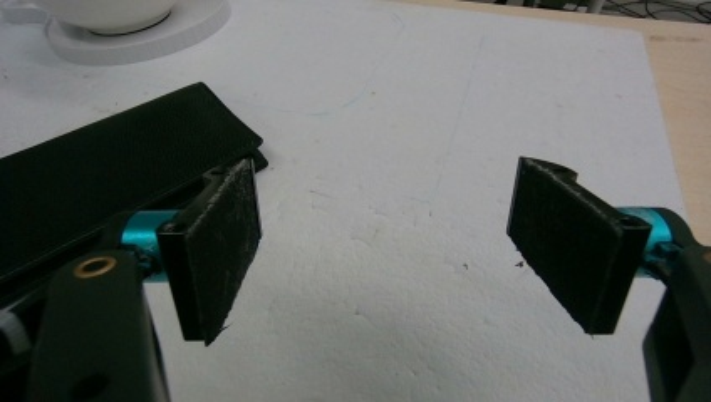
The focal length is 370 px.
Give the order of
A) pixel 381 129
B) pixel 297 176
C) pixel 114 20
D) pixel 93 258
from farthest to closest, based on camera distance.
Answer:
pixel 114 20 > pixel 381 129 > pixel 297 176 > pixel 93 258

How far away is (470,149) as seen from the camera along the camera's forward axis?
21.9 cm

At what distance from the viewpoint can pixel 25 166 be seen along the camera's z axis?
19.9 cm

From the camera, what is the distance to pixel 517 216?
0.114 meters

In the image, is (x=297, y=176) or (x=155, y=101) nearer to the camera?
(x=297, y=176)

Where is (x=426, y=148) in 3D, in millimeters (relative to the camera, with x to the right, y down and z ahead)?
(44, -32, 222)

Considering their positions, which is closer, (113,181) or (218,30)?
(113,181)

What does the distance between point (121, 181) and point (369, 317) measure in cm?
14.4

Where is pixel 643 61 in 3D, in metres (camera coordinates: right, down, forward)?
(0.221, -0.107, 0.278)

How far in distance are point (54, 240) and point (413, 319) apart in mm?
164

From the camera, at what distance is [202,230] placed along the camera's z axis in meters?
0.079

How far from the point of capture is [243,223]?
10.5 cm

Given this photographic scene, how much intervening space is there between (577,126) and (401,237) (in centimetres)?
14.4

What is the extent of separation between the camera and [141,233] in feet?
0.264

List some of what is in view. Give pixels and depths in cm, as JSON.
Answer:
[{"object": "wallet", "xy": [108, 168], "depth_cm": 19.6}]

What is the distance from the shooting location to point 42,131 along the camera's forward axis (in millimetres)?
254

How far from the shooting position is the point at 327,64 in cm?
29.6

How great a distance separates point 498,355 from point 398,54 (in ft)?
0.797
